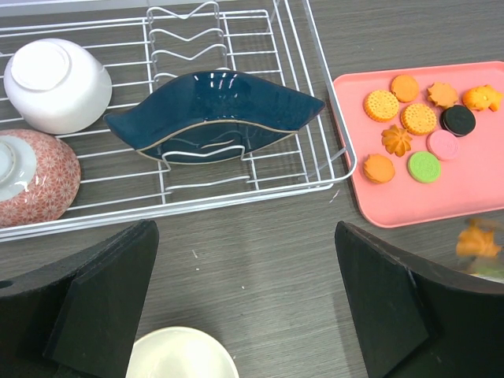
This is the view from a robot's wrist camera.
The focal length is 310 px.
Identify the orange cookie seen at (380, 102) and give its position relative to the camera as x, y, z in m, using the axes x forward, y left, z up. (0.423, -0.176, 0.121)
